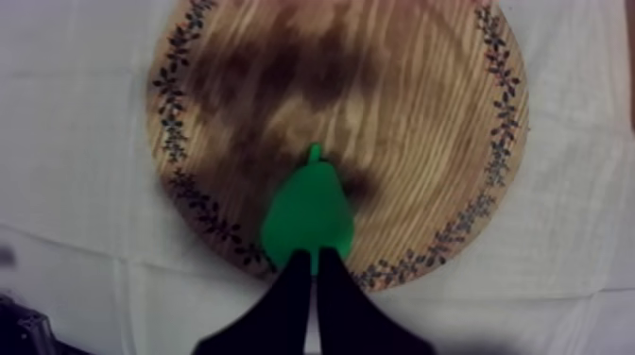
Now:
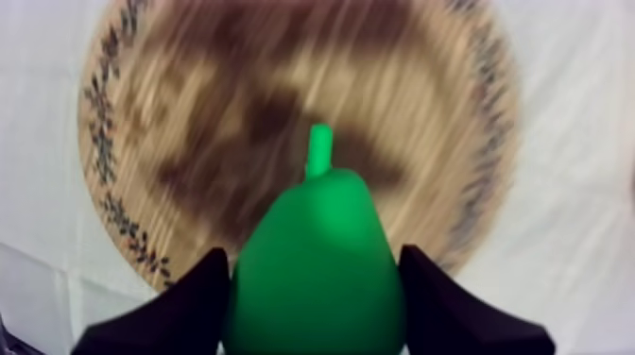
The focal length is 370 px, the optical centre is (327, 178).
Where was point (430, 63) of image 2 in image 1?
[447, 37]
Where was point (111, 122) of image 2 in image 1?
[180, 106]
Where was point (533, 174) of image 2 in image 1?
[540, 121]
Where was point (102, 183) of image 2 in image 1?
[172, 161]
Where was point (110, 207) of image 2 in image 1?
[179, 183]
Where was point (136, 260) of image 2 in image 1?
[206, 231]
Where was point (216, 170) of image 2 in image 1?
[282, 138]
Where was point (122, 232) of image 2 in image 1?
[191, 206]
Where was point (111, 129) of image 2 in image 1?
[180, 112]
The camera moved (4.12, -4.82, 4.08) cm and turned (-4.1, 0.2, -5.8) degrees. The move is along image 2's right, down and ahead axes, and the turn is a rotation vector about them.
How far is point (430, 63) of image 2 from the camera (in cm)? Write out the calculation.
Match in image 1: (447, 37)
Lens distortion: too large to triangulate
Depth ≈ 21.5 cm
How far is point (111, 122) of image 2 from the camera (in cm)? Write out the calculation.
Match in image 1: (180, 106)
Lens distortion: too large to triangulate
Depth ≈ 22.0 cm
